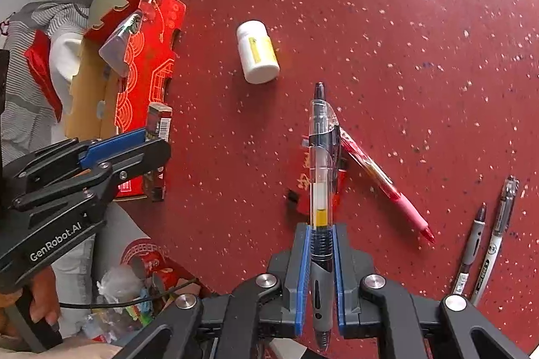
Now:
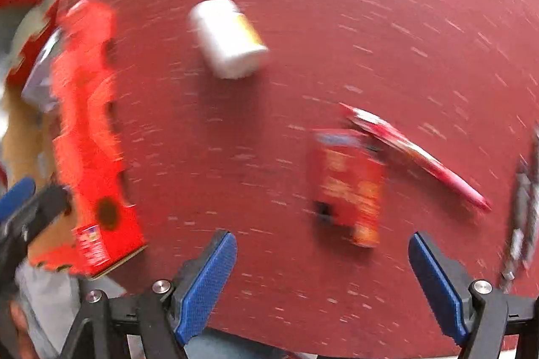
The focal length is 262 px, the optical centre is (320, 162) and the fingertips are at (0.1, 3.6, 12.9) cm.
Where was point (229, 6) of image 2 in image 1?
[262, 28]
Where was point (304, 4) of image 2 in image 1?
[321, 35]
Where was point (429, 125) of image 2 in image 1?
[395, 152]
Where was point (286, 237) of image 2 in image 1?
[262, 211]
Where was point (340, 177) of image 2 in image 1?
[308, 175]
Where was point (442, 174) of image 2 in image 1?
[394, 196]
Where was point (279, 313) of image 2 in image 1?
[242, 270]
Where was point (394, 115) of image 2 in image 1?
[365, 136]
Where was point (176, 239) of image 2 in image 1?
[189, 194]
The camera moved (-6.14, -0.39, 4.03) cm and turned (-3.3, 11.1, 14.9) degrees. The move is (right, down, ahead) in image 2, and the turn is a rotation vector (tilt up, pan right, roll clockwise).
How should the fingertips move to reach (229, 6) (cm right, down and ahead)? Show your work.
Same point in image 1: (262, 28)
Lens distortion: large, but it has little effect on this depth
Corrected for the turn = (262, 28) rotated by (3.3, -11.1, -14.9) degrees = (164, 26)
Parallax in x = 164 - 229 = -65 px
Pixels from centre = 164 - 320 = -156 px
Depth = (focal length × move right - pixels from centre × move ahead) / parallax = (262 × (-6.14) - (-156) × 4.03) / (-65) = (-1608.68 - (-628.68)) / (-65) = -980 / (-65) = 15.1 cm
Right of the camera ≈ -6.4 cm
Down from the camera ≈ -10.9 cm
Offset = (right, down, depth) - fingertips = (-6.4, -10.9, 15.1) - (0.1, 3.6, 12.9) = (-6.5, -14.5, 2.2) cm
Would the fingertips close on that exact spot? no
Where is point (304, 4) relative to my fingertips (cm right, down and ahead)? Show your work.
Same point in image 1: (321, 35)
Lens distortion: large, but it has little effect on this depth
Corrected for the turn = (321, 35) rotated by (3.3, -11.1, -14.9) degrees = (232, 23)
Parallax in x = 232 - 304 = -72 px
Pixels from centre = 232 - 320 = -88 px
Depth = (focal length × move right - pixels from centre × move ahead) / parallax = (262 × (-6.14) - (-88) × 4.03) / (-72) = (-1608.68 - (-354.64)) / (-72) = -1254.04 / (-72) = 17.4 cm
Right of the camera ≈ -1.2 cm
Down from the camera ≈ -12.1 cm
Offset = (right, down, depth) - fingertips = (-1.2, -12.1, 17.4) - (0.1, 3.6, 12.9) = (-1.3, -15.7, 4.5) cm
Would the fingertips close on that exact spot? no
